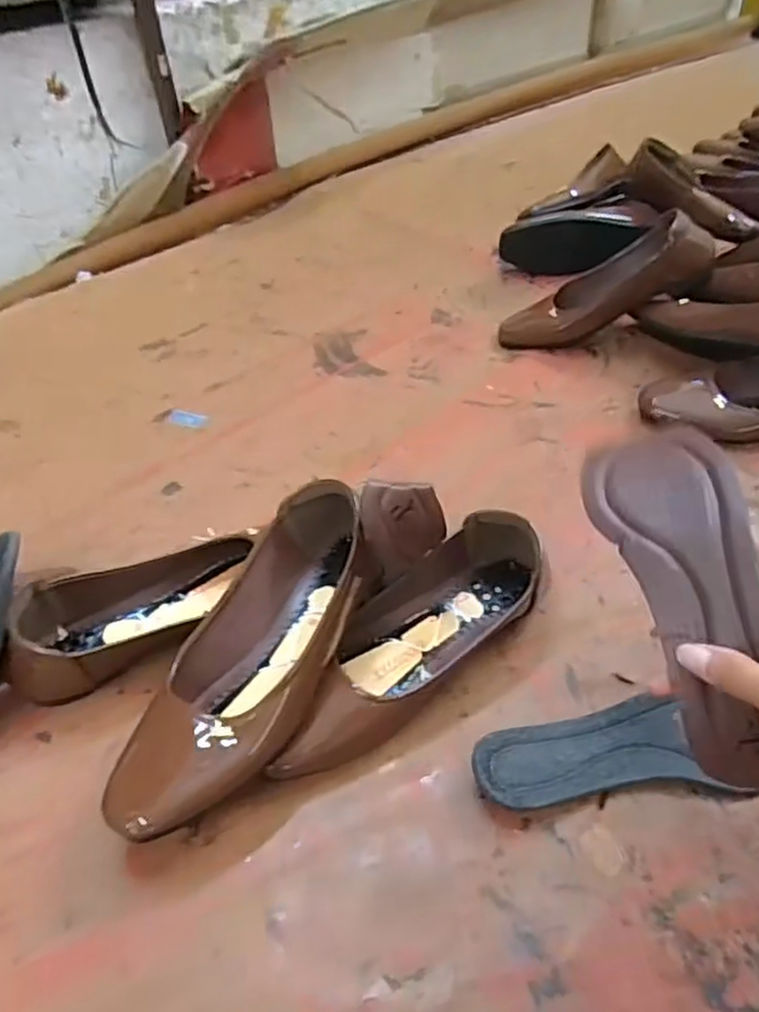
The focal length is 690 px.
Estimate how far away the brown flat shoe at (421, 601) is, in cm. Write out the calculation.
Edge pixels: (265, 772), (533, 528)
Real span across the line of sight: about 25.9 cm
Span in pixels = sqrt((533 - 265)^2 + (772 - 528)^2) = 362 px
Depth = focal length * real span / span in pixels = 690 * 25.9 / 362 = 49.4 cm
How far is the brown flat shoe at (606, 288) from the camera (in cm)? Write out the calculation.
Edge pixels: (508, 348), (696, 224)
Real span across the line of sight: about 25.8 cm
Span in pixels = sqrt((696 - 508)^2 + (348 - 224)^2) = 225 px
Depth = focal length * real span / span in pixels = 690 * 25.8 / 225 = 79.1 cm
